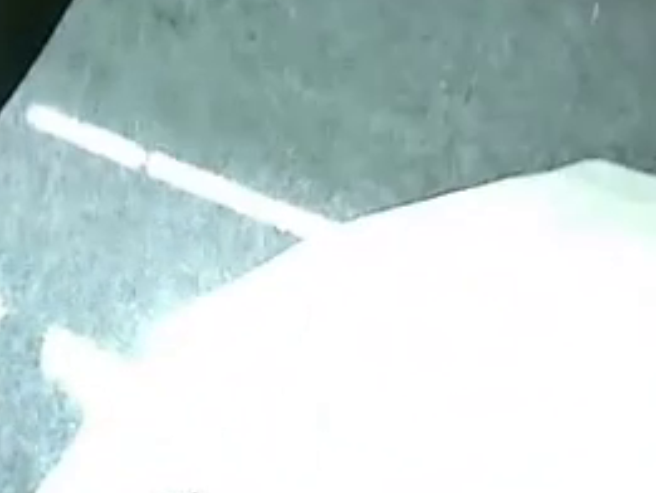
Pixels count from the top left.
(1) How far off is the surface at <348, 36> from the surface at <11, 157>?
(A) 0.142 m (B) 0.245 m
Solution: (A)
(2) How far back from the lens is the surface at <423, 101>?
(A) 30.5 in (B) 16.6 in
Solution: (B)
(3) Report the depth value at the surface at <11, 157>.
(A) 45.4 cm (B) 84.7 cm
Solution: (A)
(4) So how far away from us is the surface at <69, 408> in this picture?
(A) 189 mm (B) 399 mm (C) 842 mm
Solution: (B)
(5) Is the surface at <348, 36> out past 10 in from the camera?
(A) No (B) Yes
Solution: (B)
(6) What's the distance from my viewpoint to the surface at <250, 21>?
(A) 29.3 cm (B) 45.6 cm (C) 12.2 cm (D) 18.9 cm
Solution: (B)
